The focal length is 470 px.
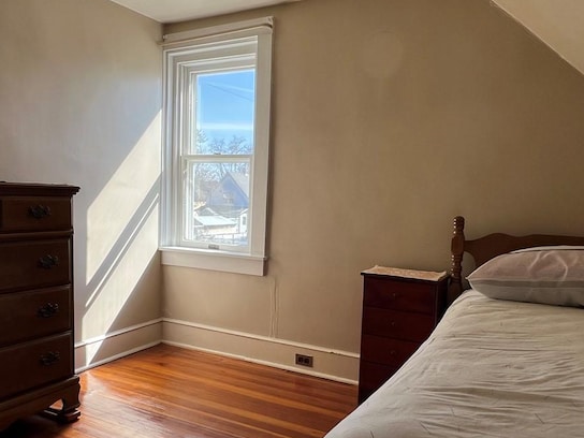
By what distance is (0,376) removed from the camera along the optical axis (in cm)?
196

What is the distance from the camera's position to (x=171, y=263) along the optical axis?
3.54 m

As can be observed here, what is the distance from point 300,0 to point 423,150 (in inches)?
49.6

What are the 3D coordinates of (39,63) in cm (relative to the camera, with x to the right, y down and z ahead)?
(-144, -88, 263)

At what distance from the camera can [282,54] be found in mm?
3105

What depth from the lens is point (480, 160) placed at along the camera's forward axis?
2.63m

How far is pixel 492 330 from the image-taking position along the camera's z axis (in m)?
1.61

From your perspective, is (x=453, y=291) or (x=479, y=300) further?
(x=453, y=291)

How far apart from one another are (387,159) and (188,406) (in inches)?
71.2

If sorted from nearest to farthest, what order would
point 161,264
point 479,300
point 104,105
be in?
point 479,300 → point 104,105 → point 161,264

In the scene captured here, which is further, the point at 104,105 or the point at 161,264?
the point at 161,264

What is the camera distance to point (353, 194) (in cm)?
293

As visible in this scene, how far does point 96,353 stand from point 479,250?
2.44m

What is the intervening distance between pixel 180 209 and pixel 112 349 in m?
1.12

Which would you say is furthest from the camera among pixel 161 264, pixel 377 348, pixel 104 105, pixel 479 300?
pixel 161 264

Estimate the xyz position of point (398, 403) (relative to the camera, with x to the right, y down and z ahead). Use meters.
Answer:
(0.23, 0.40, 1.01)

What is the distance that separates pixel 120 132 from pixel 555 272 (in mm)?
2682

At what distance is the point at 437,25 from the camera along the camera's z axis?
2.70 meters

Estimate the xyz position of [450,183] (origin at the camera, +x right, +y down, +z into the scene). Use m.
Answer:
(0.89, -0.20, 2.69)

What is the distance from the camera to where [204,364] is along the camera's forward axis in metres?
3.14

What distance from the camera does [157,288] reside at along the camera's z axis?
140 inches

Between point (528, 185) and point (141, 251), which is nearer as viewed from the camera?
point (528, 185)

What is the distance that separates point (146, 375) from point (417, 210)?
1.95 meters
